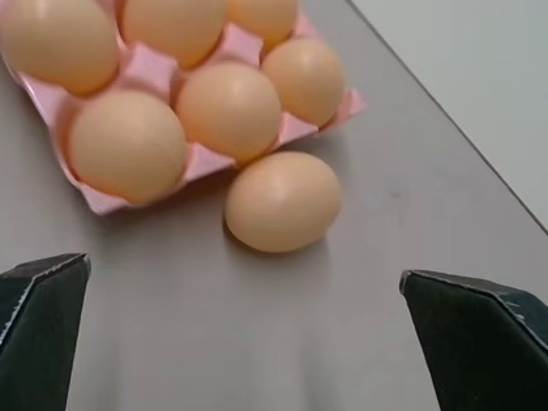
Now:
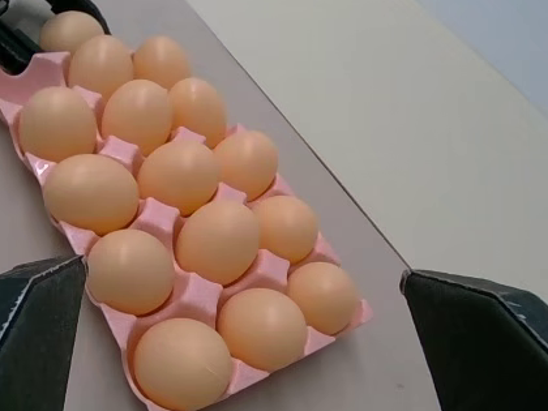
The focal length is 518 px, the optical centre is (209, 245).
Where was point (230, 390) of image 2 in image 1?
[187, 176]
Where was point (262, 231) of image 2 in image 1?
[228, 0]
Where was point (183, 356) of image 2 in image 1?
[123, 130]
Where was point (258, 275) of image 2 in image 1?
[224, 53]
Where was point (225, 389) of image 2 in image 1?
[180, 174]
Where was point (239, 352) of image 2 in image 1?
[197, 135]
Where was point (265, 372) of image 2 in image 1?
[230, 158]
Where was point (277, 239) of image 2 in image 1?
[246, 10]
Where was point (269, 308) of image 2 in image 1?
[235, 83]
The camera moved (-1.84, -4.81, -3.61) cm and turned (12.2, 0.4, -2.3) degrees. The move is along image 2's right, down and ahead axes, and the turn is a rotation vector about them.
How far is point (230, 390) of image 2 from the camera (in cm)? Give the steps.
Match in image 1: (187, 176)
Lens distortion: small
Corrected for the turn = (187, 176) rotated by (-12.2, -0.4, 2.3) degrees = (184, 286)
Shift in y = 286 - 390 = -104 px
Pixels from centre = 286 - 245 = 41 px
Depth = (focal length * move down - pixels from centre * move ahead) / shift = (518 * (-4.81) - 41 * (-3.61)) / (-104) = (-2491.58 - (-148.01)) / (-104) = -2343.57 / (-104) = 22.5 cm
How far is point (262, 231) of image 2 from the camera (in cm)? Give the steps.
Match in image 1: (228, 0)
Lens distortion: small
Corrected for the turn = (228, 0) rotated by (-12.2, -0.4, 2.3) degrees = (230, 125)
Shift in y = 125 - 231 = -106 px
Pixels from centre = 125 - 245 = -120 px
Depth = (focal length * move down - pixels from centre * move ahead) / shift = (518 * (-4.81) - (-120) * (-3.61)) / (-106) = (-2491.58 - 433.2) / (-106) = -2924.78 / (-106) = 27.6 cm
